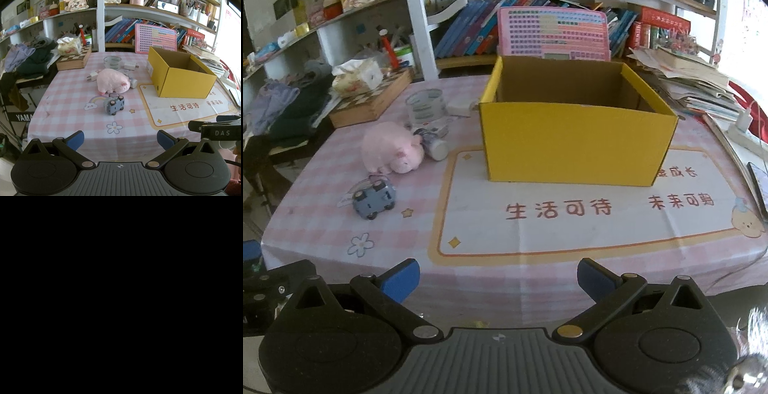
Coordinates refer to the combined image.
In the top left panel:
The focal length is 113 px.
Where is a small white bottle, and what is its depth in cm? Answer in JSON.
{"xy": [133, 83], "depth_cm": 38.2}
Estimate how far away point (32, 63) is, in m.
0.428
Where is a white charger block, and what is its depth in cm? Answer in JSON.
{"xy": [130, 66], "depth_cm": 49.1}
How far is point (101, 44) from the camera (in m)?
0.640
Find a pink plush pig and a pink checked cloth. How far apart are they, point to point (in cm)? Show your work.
Pink plush pig: pixel (113, 83), depth ≈ 34.1 cm
Pink checked cloth: pixel (72, 96), depth ≈ 36.1 cm
Difference across the image ≈ 14.8 cm
Depth difference = 36.1 - 34.1 = 2.0 cm
Straight-line distance = √(difference across the image² + depth difference²) = √(14.8² + 2.0²) = 14.9 cm
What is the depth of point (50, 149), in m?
0.079
